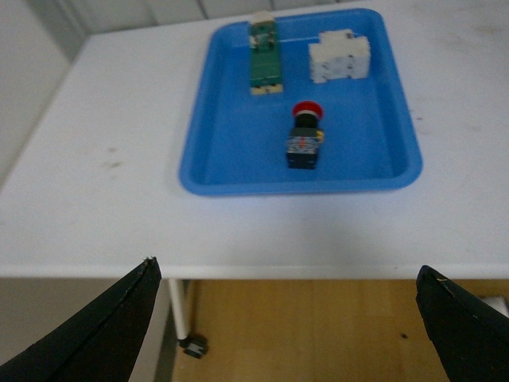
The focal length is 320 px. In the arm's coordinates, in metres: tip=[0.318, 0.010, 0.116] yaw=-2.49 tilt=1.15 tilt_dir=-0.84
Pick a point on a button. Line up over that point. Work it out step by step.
Button: pixel (304, 139)
Spot straight below the gripper: (299, 362)
Error right in the image ≈ 0.022 m
Error up in the image ≈ 0.220 m
Image right, in the arm's axes = (cos(yaw), sin(yaw)) = (cos(-2.49), sin(-2.49)) = (-0.795, -0.606)
Image up, in the arm's axes = (-sin(yaw), cos(yaw)) = (0.606, -0.795)
Move = error right × image right + error up × image up = 0.022 × (-0.795, -0.606) + 0.220 × (0.606, -0.795) = (0.116, -0.188) m
Target = tip + move = (0.318, 0.010) + (0.116, -0.188) = (0.434, -0.178) m
Distance to move = √(0.116² + (-0.188)²) = 0.221 m
Already lined up (within 0.02 m)? 0.221 ≥ 0.02, so no
